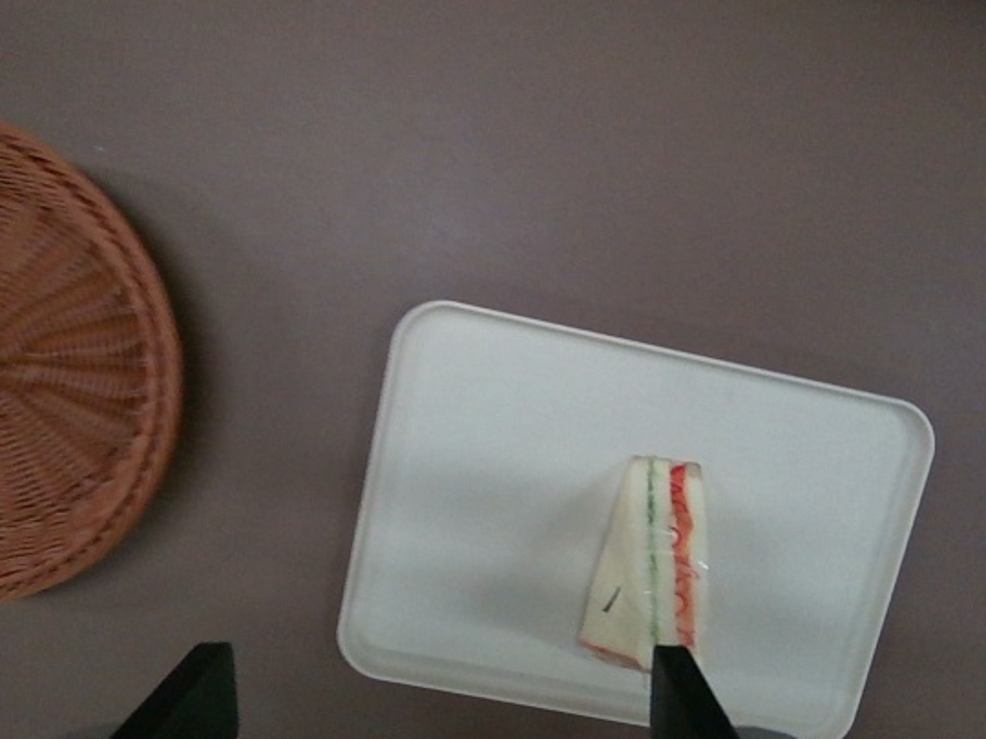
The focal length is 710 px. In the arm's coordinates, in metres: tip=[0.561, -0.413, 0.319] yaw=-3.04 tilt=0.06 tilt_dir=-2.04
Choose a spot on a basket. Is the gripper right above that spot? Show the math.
Basket: at (44, 331)
Spot straight below the gripper: (464, 452)
Gap right in the image ≈ -0.266 m
Gap up in the image ≈ 0.084 m
Image right, in the arm's axes = (cos(yaw), sin(yaw)) = (cos(-3.04), sin(-3.04)) = (-0.995, -0.101)
Image up, in the arm's axes = (-sin(yaw), cos(yaw)) = (0.101, -0.995)
Move = gap right × image right + gap up × image up = -0.266 × (-0.995, -0.101) + 0.084 × (0.101, -0.995) = (0.273, -0.057) m
New position = tip + move = (0.561, -0.413) + (0.273, -0.057) = (0.834, -0.470) m
Length of the move = √(0.273² + (-0.057)²) = 0.279 m
Lined up (within 0.02 m)? 0.279 ≥ 0.02, so no
